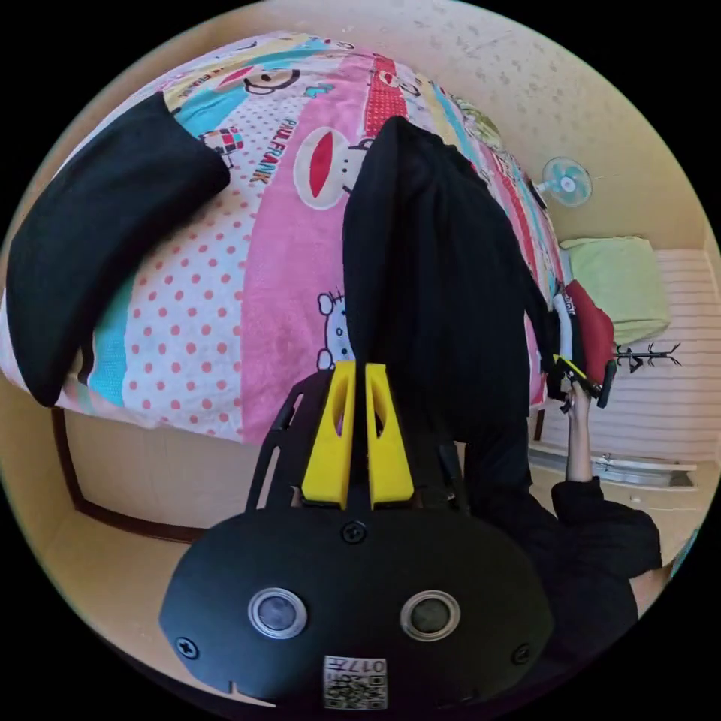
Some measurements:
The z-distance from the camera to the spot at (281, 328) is 189 mm.
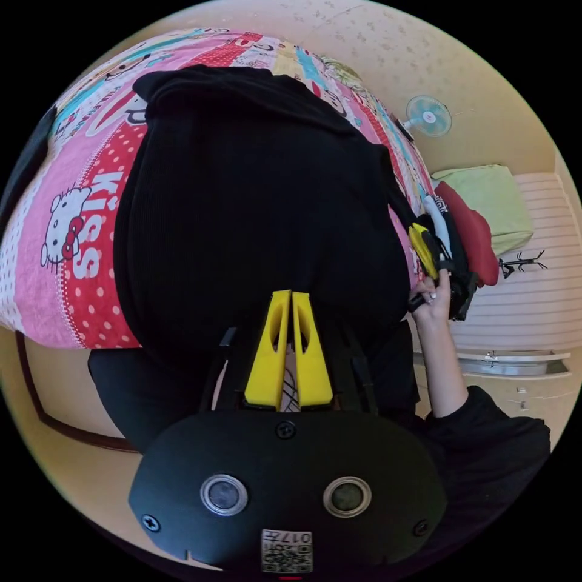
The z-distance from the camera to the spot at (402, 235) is 388 mm.
